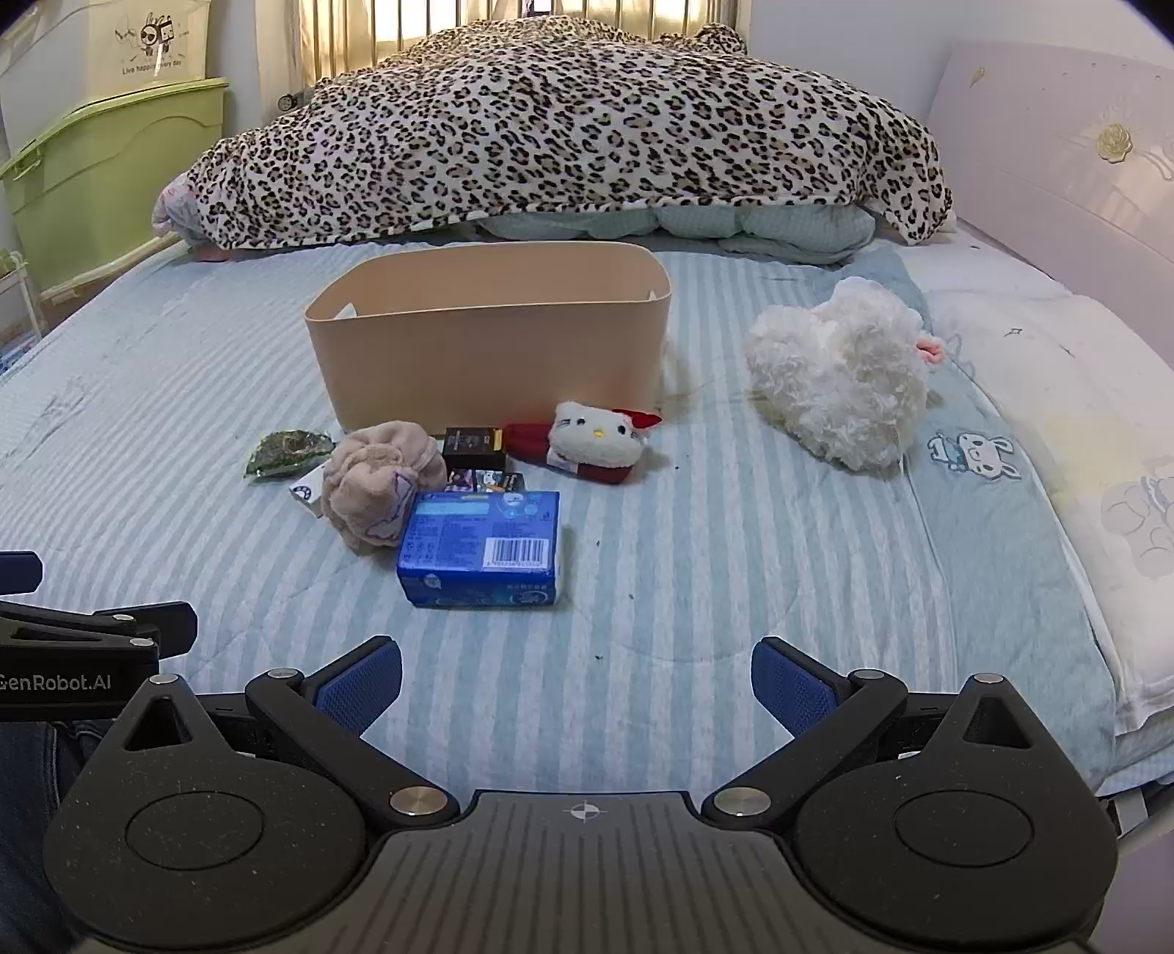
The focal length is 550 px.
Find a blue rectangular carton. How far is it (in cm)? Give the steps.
Position in the image: (481, 551)
Edges: (398, 550), (558, 550)
Apparent span = 558 - 398 = 160 px
Real span ≈ 9.7 cm
Depth = focal length * real span / apparent span = 550 * 9.7 / 160 = 33.3 cm
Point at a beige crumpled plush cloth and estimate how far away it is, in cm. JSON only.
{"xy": [378, 481], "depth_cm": 30.4}
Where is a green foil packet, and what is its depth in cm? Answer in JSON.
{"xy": [287, 452], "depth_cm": 40.2}
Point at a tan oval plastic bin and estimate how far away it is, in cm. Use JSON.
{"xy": [489, 346], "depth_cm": 38.5}
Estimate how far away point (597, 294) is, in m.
0.545
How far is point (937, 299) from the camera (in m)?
0.643
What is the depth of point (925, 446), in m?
0.454
